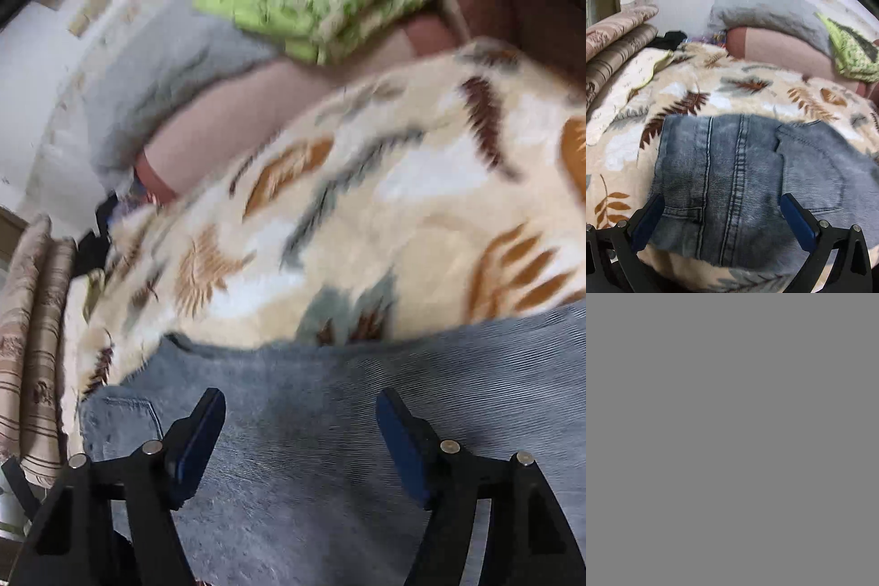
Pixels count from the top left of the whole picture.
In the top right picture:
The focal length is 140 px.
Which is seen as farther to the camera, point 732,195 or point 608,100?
point 608,100

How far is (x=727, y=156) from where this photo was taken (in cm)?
14.7

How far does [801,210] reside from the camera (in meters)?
0.084

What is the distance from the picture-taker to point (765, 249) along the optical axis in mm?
96

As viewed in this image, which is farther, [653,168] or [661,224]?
[653,168]

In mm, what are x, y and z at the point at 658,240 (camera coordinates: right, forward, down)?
(-68, 94, 88)

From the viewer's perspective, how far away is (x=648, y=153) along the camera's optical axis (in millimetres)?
159

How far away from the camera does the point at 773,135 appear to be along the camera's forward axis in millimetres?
174

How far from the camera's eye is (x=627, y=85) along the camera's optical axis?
284 millimetres

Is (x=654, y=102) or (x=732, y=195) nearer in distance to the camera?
(x=732, y=195)

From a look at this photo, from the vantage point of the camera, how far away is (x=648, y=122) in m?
0.185

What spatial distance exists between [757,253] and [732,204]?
0.054 meters

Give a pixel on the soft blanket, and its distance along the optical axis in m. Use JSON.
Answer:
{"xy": [744, 99], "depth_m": 0.288}

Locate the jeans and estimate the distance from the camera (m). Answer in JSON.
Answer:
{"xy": [732, 171], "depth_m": 0.139}

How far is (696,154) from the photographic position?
0.480 ft

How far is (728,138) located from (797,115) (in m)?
0.195

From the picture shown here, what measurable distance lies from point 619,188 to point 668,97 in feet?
0.580

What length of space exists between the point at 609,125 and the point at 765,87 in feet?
1.289

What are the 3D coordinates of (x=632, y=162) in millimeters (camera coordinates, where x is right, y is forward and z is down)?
(-147, 165, 22)
